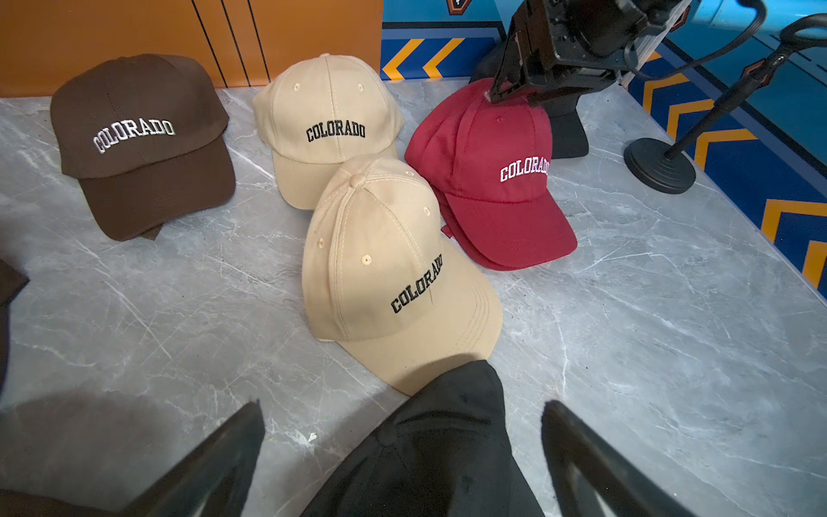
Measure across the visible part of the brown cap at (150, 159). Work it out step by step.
Actual size: about 18.4 cm
Opposite edges: (113, 60), (173, 218)
Size in pixels = sqrt((173 - 113)^2 + (218 - 60)^2) = 169 px
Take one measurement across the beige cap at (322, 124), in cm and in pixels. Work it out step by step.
Actual size: about 18.6 cm
Opposite edges: (272, 156), (385, 86)
Size in pixels = sqrt((385 - 272)^2 + (156 - 86)^2) = 133 px
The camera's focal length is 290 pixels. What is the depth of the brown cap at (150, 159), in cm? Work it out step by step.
Distance = focal length * actual size / size in pixels = 290 * 18.4 / 169 = 31.6 cm
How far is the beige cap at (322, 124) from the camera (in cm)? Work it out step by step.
Distance = focal length * actual size / size in pixels = 290 * 18.6 / 133 = 40.6 cm
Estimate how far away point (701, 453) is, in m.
0.300
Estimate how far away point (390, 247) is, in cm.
26.1
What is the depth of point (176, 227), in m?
0.351
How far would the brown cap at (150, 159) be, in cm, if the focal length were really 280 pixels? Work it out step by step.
Distance = focal length * actual size / size in pixels = 280 * 18.4 / 169 = 30.5 cm
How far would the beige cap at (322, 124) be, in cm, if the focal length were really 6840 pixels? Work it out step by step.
Distance = focal length * actual size / size in pixels = 6840 * 18.6 / 133 = 956.6 cm
